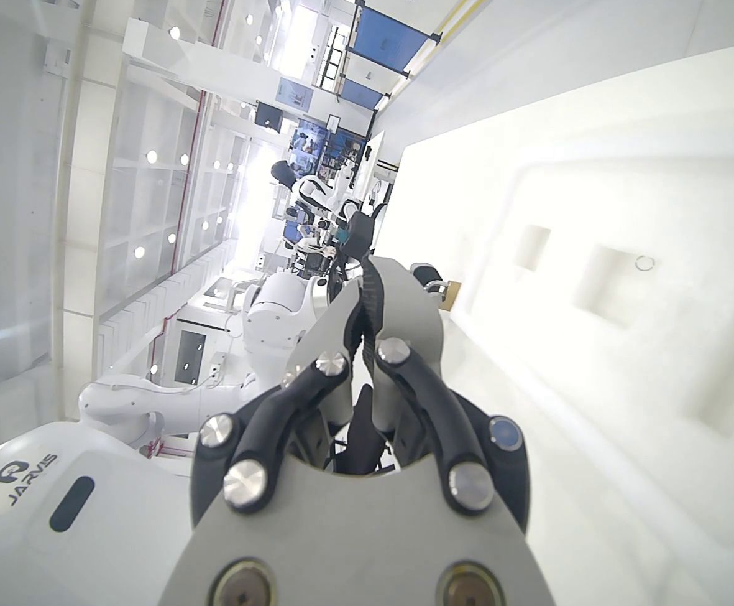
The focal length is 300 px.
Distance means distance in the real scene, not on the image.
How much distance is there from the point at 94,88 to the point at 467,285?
13.134ft

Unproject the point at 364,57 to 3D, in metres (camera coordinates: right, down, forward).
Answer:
(-0.026, -3.646, 4.100)

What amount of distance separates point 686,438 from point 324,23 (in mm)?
6957

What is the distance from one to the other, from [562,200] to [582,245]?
52mm

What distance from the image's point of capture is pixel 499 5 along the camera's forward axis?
2056mm

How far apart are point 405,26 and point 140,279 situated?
5210 mm

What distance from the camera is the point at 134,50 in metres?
2.405

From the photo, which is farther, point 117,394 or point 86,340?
point 86,340

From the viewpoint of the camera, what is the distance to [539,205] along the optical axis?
27.9 cm

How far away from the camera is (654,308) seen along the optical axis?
0.174 meters

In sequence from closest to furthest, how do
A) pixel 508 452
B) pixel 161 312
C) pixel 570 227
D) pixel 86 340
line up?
1. pixel 508 452
2. pixel 570 227
3. pixel 86 340
4. pixel 161 312

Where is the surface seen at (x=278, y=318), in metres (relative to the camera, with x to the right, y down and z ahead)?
(-0.125, 0.023, 0.423)

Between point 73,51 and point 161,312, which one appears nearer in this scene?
point 73,51

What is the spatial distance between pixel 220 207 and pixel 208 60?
3.028 m

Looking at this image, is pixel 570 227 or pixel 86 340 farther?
pixel 86 340

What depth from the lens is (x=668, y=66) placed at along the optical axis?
0.199 meters

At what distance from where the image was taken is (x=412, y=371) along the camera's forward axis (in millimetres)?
82

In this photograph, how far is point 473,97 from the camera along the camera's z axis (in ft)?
7.178

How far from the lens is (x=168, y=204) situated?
14.966 feet

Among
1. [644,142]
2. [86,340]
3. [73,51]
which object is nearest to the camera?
[644,142]

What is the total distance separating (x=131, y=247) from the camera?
405.6 centimetres

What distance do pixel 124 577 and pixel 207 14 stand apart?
5931 mm

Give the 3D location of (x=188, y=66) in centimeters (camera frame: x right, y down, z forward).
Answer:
(-201.7, -265.8, 303.1)
